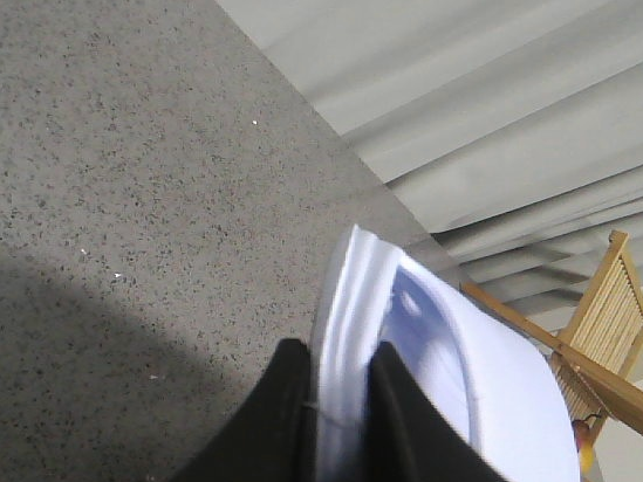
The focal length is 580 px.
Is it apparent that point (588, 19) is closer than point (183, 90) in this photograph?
No

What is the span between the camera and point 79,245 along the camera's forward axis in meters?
0.32

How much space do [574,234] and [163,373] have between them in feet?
2.87

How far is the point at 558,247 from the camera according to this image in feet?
3.49

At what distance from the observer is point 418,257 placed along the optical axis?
848 mm

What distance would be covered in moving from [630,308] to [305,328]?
2.776 ft

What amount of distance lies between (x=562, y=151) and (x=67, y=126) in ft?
2.15

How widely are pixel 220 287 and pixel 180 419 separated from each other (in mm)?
101

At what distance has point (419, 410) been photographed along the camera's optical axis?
0.09 meters

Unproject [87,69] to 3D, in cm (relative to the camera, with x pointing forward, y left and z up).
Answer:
(36.8, 14.8, 10.8)

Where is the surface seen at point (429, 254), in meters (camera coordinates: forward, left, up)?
(0.902, -0.169, -0.021)

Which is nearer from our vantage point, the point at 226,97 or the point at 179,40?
the point at 179,40

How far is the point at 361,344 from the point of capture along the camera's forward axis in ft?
0.35

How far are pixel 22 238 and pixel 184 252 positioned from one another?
117 mm

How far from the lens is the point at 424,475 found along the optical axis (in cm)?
7.1

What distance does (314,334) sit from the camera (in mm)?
109

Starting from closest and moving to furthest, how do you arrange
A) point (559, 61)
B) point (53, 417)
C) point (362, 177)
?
point (53, 417) → point (559, 61) → point (362, 177)

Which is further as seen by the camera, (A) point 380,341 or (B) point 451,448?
(A) point 380,341

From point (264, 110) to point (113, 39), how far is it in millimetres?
187

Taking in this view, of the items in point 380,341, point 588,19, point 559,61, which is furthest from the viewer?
point 559,61

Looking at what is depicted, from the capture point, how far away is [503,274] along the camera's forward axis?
1141 millimetres

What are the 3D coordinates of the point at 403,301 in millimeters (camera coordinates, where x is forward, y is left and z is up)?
(148, -21, -15)

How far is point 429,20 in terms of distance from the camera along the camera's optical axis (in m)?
0.61
